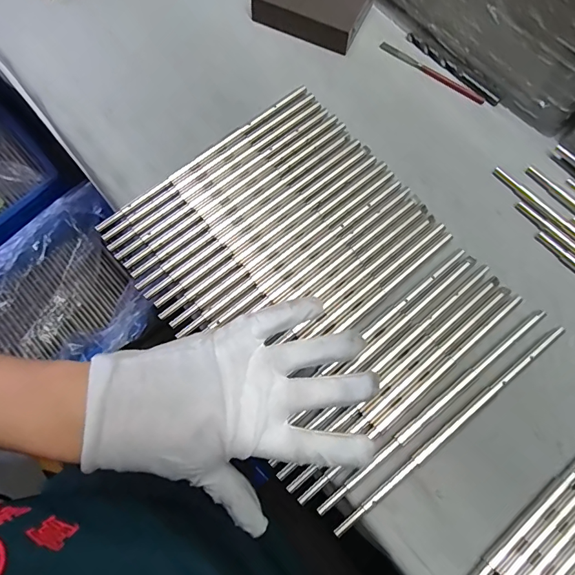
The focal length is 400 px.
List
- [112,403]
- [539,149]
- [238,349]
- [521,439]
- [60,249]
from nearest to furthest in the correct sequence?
[112,403] → [238,349] → [521,439] → [539,149] → [60,249]

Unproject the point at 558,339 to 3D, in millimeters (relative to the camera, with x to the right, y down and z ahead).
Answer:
(200, 38, 297)

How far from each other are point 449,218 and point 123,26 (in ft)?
1.151

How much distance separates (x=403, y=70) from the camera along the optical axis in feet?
1.207

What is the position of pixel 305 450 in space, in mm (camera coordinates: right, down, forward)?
(11, 95, 236)

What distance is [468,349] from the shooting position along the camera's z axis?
0.293 meters

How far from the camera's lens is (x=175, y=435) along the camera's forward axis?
0.702 ft

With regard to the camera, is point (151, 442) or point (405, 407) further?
point (405, 407)

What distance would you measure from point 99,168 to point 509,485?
389 millimetres

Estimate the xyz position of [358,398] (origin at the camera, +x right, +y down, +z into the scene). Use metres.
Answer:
(0.044, 0.069, 0.248)

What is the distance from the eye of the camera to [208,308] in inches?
11.72

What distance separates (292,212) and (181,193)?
0.091 m

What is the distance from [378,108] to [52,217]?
67.3 centimetres

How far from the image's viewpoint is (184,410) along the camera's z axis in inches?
8.54

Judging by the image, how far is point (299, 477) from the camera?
0.872ft

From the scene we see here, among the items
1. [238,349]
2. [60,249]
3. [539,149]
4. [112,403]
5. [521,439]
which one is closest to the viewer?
[112,403]

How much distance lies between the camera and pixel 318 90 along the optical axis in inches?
14.03

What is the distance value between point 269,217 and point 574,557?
0.303m

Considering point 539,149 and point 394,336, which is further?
point 539,149

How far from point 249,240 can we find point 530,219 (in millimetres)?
225

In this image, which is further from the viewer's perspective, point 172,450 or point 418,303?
point 418,303

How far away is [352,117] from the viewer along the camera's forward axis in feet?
1.141

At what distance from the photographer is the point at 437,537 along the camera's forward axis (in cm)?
26.0
